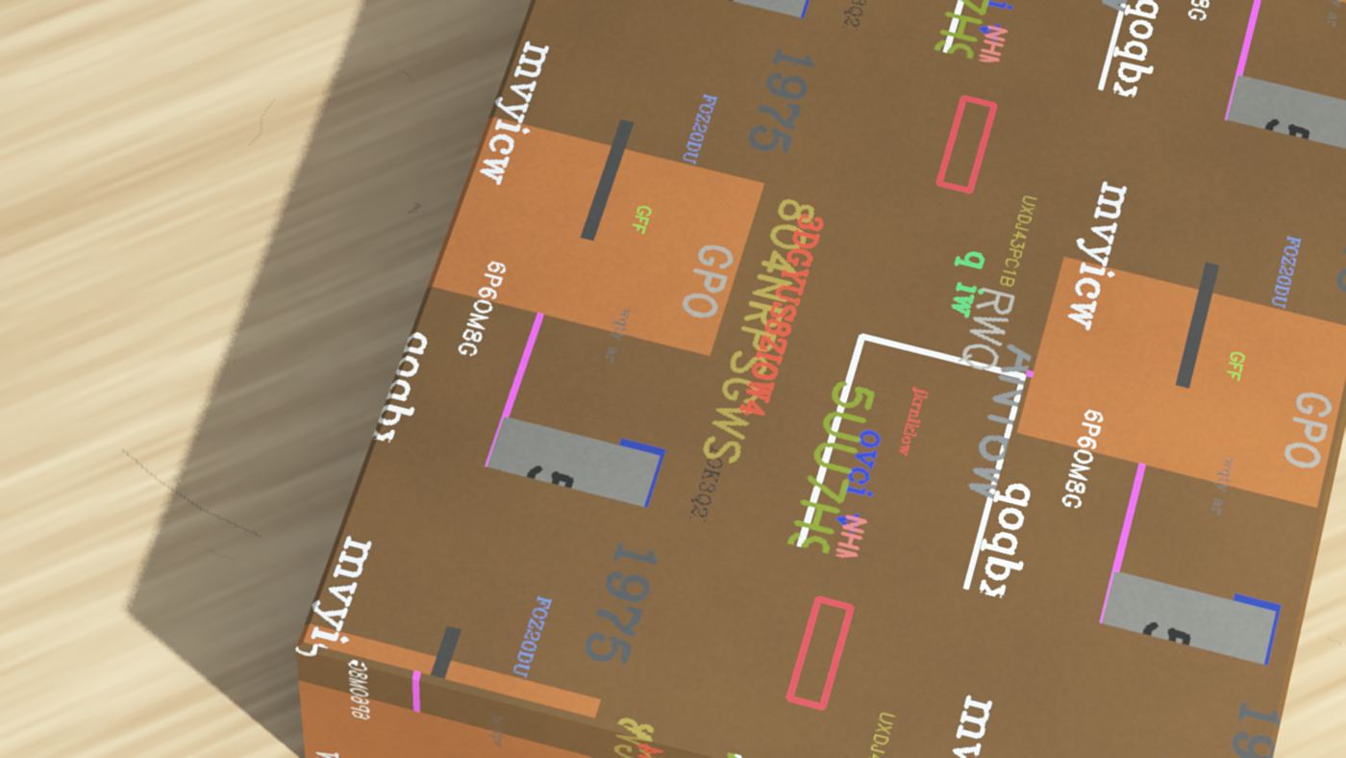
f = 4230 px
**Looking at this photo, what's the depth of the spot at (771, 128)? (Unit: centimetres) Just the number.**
58.9

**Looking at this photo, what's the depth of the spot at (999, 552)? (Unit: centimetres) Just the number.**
55.5

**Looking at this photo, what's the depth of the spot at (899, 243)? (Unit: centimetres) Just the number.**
58.0

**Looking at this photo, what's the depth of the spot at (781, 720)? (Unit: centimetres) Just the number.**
54.1

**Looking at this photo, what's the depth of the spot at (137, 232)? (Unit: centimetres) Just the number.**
61.7

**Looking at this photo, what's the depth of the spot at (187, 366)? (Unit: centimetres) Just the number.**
60.5

